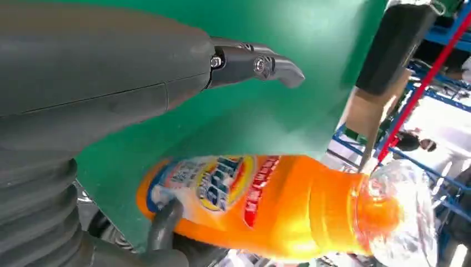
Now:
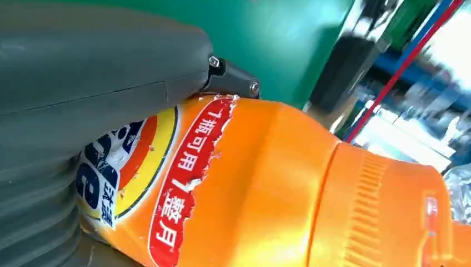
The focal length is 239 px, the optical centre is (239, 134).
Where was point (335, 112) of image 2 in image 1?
[386, 93]
